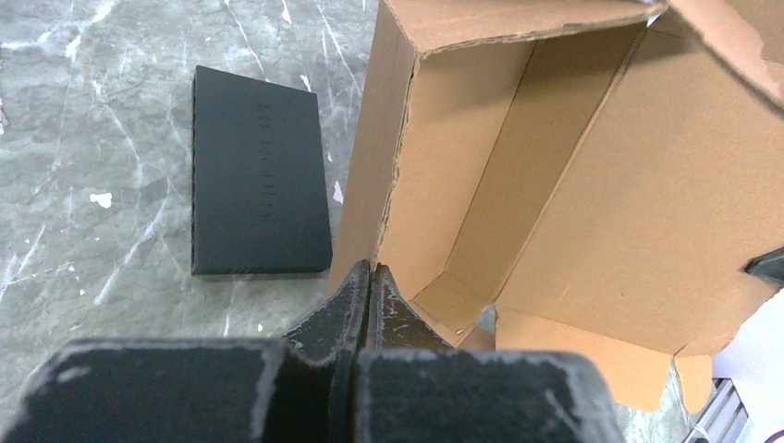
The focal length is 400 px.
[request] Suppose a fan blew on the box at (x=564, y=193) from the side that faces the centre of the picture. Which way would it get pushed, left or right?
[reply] right
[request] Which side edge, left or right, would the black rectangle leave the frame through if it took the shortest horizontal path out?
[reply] left
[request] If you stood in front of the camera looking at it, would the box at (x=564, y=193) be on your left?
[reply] yes
